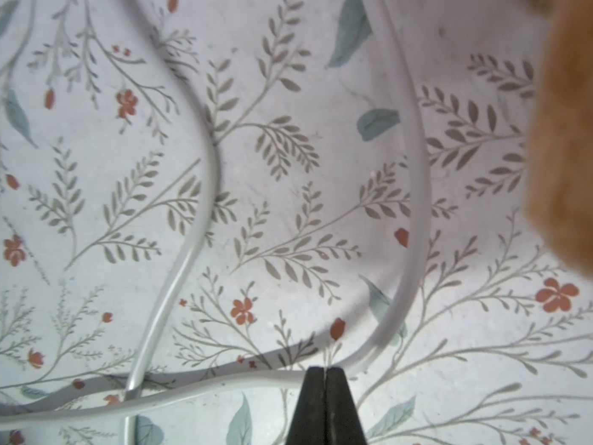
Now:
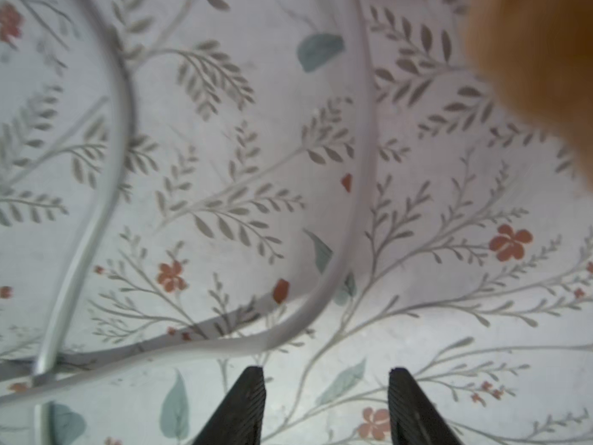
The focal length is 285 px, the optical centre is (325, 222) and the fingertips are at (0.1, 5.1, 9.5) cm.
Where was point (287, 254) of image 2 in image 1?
[344, 296]
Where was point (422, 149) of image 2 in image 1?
[469, 207]
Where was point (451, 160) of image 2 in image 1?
[497, 217]
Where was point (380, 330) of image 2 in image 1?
[429, 370]
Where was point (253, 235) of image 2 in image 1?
[314, 278]
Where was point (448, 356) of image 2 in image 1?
[495, 400]
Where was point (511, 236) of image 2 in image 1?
[557, 289]
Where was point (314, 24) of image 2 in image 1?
[372, 101]
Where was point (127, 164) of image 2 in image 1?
[212, 215]
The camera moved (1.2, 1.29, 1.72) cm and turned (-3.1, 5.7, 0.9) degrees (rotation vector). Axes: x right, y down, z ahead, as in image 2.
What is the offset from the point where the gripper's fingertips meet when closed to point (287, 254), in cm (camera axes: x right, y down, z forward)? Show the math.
In image 1: (344, 296)
Lens distortion: small
Without the rotation = (344, 296) rotated by (3.1, -5.7, -0.9) degrees = (317, 280)
Disparity in x = 317 − 287 = 30 px
Pixels from centre = 317 − 325 = -8 px
Depth = (focal length × move right − pixels from centre × move ahead) ÷ disparity = (285 × 1.2 − (-8) × 1.72) ÷ 30 = (342 − (-13.76)) ÷ 30 = 355.76 ÷ 30 = 11.9 cm
Right of the camera = (x − centre x) × depth ÷ focal length = (287 − 325) × 11.9 ÷ 285 = -1.6 cm
Down from the camera = (y − centre y) × depth ÷ focal length = (254 − 222) × 11.9 ÷ 285 = 1.3 cm
From the fingertips = (right, down, depth) − fingertips = (-1.6, 1.3, 11.9) − (0.1, 5.1, 9.5) = (-1.7, -3.8, 2.4) cm
Would the fingertips close on that exact spot? no
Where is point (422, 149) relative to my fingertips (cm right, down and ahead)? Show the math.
In image 1: (469, 207)
Lens distortion: small
Without the rotation = (469, 207) rotated by (3.1, -5.7, -0.9) degrees = (435, 190)
Disparity in y = 190 − 149 = 41 px
Pixels from centre = 190 − 222 = -32 px
Depth = (focal length × move down − pixels from centre × move ahead) ÷ disparity = (285 × 1.29 − (-32) × 1.72) ÷ 41 = (367.65 − (-55.04)) ÷ 41 = 422.69 ÷ 41 = 10.3 cm
Right of the camera = (x − centre x) × depth ÷ focal length = (422 − 325) × 10.3 ÷ 285 = 3.5 cm
Down from the camera = (y − centre y) × depth ÷ focal length = (149 − 222) × 10.3 ÷ 285 = -2.6 cm
From the fingertips = (right, down, depth) − fingertips = (3.5, -2.6, 10.3) − (0.1, 5.1, 9.5) = (3.4, -7.7, 0.8) cm
Would the fingertips close on that exact spot? no
